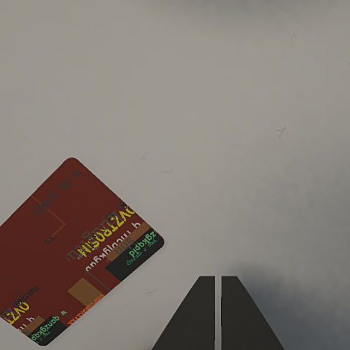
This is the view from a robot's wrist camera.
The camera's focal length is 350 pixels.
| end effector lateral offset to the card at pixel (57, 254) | 7 cm left |
